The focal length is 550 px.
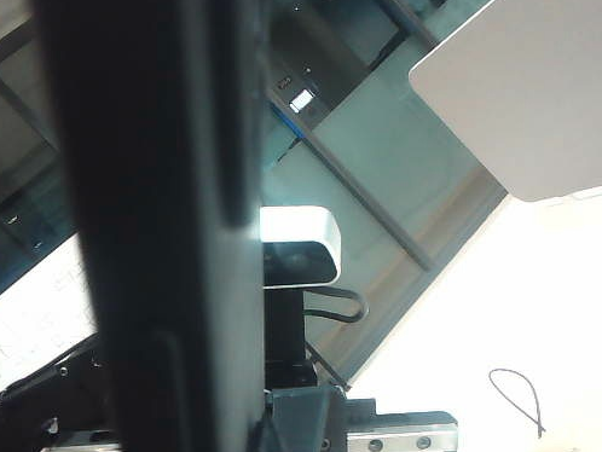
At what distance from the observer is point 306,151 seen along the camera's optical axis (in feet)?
10.848

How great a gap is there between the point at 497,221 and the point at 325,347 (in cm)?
220.3

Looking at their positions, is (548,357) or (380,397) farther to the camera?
(380,397)

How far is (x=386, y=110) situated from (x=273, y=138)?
728mm

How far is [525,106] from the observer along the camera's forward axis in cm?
85.3

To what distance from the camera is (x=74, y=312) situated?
227.5 centimetres

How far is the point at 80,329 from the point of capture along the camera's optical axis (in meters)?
2.269

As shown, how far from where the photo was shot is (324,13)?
11.323ft

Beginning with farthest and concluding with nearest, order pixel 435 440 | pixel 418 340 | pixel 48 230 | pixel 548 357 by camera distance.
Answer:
pixel 48 230
pixel 418 340
pixel 548 357
pixel 435 440

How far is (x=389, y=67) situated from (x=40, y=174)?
217.7 centimetres

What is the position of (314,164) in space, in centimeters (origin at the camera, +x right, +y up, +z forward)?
(8.3, 36.7, 330.1)

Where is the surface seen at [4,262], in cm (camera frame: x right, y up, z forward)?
(-162.5, -20.2, 296.8)

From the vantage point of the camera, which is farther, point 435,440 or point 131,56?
point 435,440

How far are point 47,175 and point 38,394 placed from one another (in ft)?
9.954

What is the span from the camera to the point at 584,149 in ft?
2.713

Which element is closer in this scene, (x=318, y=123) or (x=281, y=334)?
(x=281, y=334)

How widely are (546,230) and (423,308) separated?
0.254 meters

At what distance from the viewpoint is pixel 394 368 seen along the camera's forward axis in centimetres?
92.8

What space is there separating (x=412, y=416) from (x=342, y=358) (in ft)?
9.918

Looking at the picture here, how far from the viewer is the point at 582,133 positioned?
81.0 cm

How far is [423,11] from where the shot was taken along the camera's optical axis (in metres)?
3.507

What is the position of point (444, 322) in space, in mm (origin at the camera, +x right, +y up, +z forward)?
(239, -161, 931)

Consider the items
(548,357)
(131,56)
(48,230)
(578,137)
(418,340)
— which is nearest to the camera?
(131,56)
